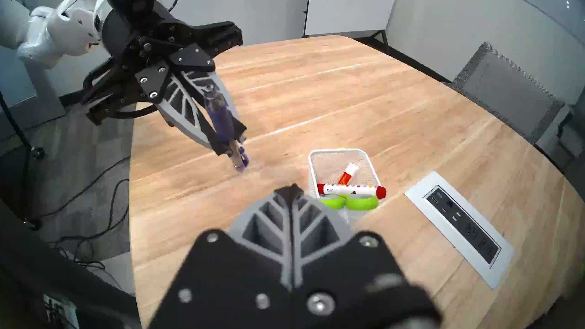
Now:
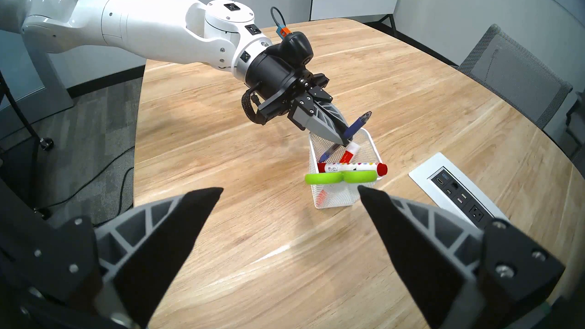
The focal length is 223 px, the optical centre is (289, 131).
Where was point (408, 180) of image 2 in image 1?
[404, 199]
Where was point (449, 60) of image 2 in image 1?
[441, 76]
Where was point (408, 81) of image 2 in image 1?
[402, 99]
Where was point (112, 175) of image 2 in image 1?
[103, 187]
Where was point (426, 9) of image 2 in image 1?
[417, 25]
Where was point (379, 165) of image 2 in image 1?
[379, 188]
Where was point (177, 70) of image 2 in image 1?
hidden
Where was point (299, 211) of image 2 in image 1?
hidden
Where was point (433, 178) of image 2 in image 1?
[428, 197]
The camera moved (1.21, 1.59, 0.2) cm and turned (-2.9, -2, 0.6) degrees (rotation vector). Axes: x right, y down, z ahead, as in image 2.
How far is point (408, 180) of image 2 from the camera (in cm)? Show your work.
Match in image 1: (404, 199)
Lens distortion: small
Without the rotation = (404, 199) rotated by (2.9, 2, -0.6) degrees = (413, 187)
Parallax in y = 187 - 180 = 7 px, too small to triangulate
Estimated depth: about 41.8 cm
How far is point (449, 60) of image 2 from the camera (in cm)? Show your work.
Match in image 1: (441, 76)
Lens distortion: too large to triangulate
Estimated depth: about 222.3 cm
